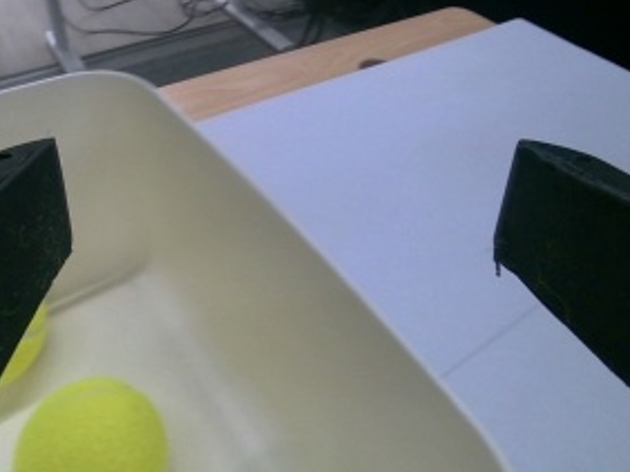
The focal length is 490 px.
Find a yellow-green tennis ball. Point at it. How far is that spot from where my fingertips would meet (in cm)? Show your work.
Where the fingertips would meet: at (273, 182), depth ≈ 10.8 cm
Yellow-green tennis ball: at (92, 430), depth ≈ 23.3 cm
Forward = object depth − fingertip depth = 23.3 − 10.8 = 12.5 cm
Right of the fingertips ≈ -8.2 cm
Down from the fingertips ≈ 11.4 cm
Total distance = √(forward² + right² + down²) = √(12.5² + (-8.2)² + 11.4²) = 18.8 cm
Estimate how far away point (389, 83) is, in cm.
53.6
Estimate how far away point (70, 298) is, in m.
0.32
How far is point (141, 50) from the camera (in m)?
1.91
